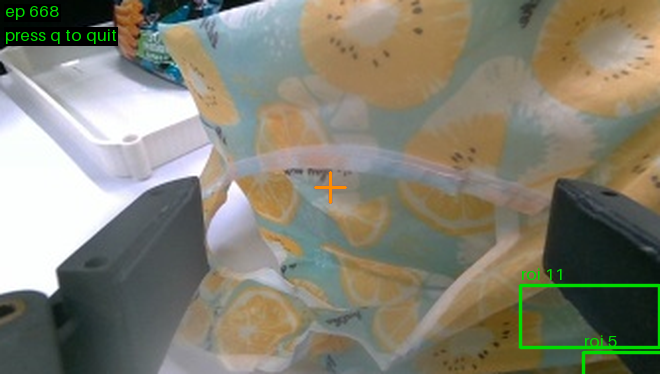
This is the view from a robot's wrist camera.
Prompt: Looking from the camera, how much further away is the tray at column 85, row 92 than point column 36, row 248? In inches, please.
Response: About 7.5 inches.

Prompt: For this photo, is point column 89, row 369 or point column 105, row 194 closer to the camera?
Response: Point column 89, row 369.

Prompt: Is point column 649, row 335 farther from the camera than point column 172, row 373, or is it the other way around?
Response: Point column 172, row 373.

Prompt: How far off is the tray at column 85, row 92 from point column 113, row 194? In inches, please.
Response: About 8.5 inches.

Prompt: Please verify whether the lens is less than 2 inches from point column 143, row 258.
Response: No.

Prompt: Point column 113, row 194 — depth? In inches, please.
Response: About 13.6 inches.

